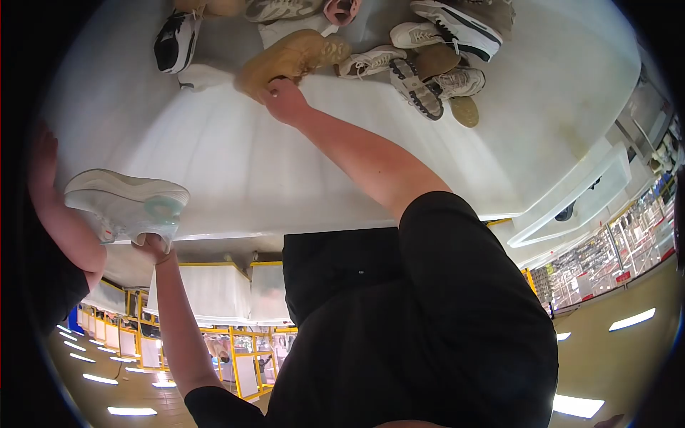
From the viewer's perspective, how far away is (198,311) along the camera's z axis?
6.179ft

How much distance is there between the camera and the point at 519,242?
0.91 m

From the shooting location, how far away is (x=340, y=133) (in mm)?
333

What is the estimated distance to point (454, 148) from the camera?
613mm

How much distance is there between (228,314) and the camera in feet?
6.00

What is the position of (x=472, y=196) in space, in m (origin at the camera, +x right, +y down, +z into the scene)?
(0.315, -0.070, 0.547)

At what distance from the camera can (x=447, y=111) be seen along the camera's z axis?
737mm

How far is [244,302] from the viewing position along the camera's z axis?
232.0cm

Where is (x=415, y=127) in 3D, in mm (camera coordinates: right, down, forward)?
(172, -290, 618)

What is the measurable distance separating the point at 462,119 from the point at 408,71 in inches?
11.49

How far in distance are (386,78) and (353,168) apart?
25.27 inches

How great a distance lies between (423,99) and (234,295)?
240.7cm

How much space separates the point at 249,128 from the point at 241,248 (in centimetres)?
222.7

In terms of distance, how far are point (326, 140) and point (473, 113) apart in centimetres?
66.7

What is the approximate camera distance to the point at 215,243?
2.20m

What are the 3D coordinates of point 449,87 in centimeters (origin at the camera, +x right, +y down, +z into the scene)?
(31.9, -47.5, 62.2)

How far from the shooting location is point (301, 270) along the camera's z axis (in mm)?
510
